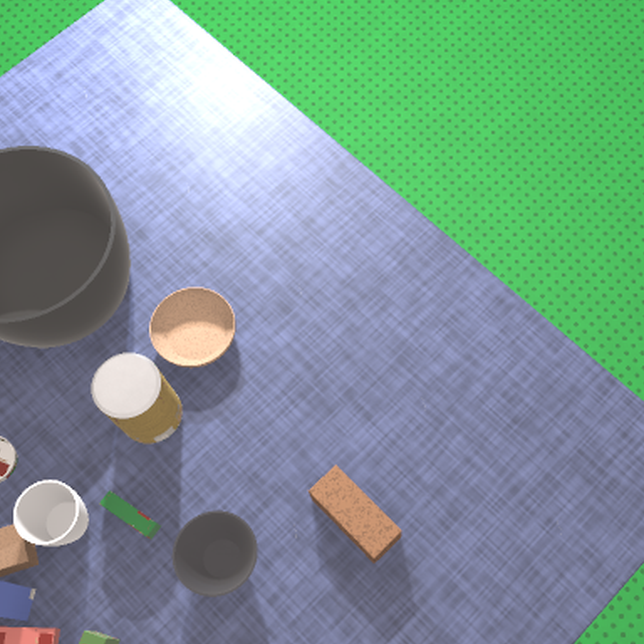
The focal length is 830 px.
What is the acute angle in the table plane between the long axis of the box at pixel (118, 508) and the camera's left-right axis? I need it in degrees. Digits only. 35
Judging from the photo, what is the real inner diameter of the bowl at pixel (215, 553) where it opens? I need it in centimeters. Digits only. 9
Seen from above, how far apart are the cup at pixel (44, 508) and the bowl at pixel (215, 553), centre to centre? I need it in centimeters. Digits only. 18
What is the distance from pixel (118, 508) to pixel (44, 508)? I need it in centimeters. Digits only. 9
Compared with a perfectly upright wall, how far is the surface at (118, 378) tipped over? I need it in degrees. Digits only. 90
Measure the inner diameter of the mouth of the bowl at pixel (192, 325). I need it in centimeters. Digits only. 10
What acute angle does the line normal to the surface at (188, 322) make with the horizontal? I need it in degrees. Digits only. 90
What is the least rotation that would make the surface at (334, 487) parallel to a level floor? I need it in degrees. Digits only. 0
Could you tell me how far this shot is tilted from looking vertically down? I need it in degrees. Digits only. 24
